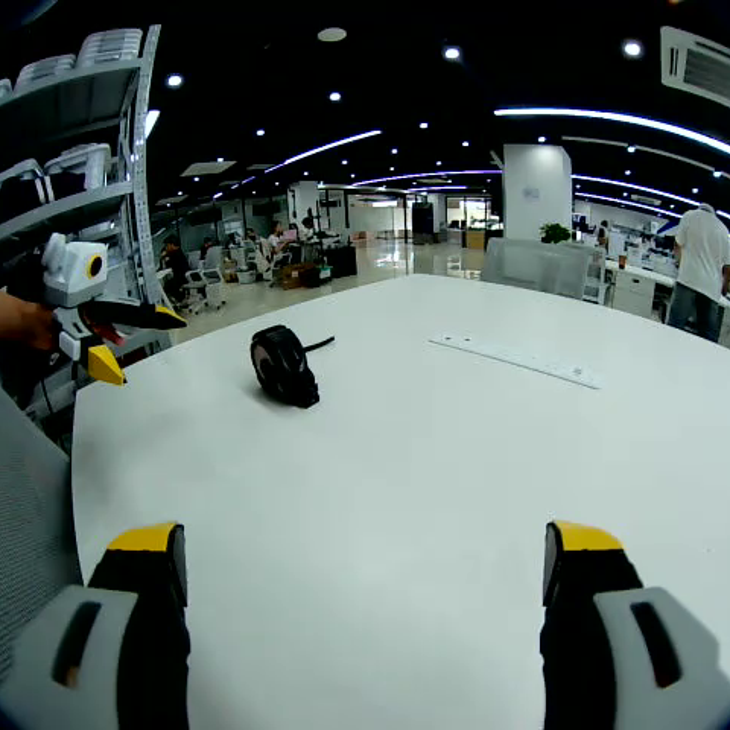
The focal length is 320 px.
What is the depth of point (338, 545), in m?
0.21
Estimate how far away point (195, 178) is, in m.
4.50
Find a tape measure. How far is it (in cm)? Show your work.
Location: (285, 365)
Endpoints: (278, 399), (294, 334)
Apparent size = √((294 − 278)² + (399 − 334)²) = 67 px
Actual size ≈ 8.3 cm
Distance = focal length × actual size ÷ apparent size = 320 × 8.3 ÷ 67 = 39.6 cm
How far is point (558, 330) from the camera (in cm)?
58.7
